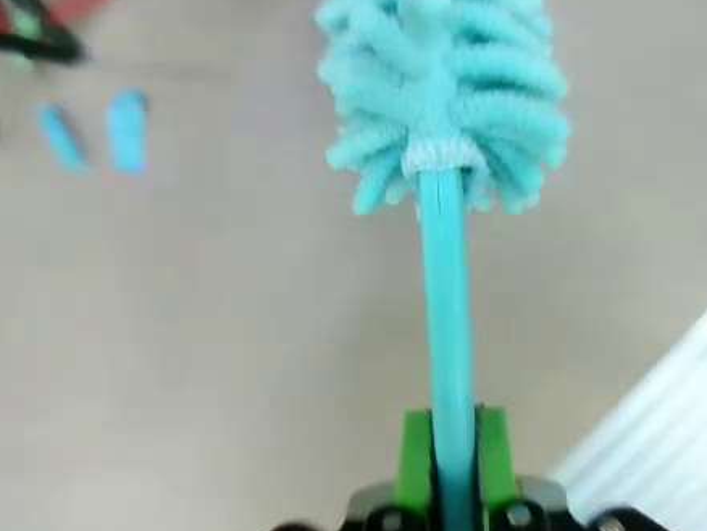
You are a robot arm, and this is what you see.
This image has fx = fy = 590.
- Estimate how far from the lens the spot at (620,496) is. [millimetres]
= 491
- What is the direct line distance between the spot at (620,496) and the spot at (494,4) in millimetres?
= 513
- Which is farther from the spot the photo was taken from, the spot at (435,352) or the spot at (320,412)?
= spot at (320,412)
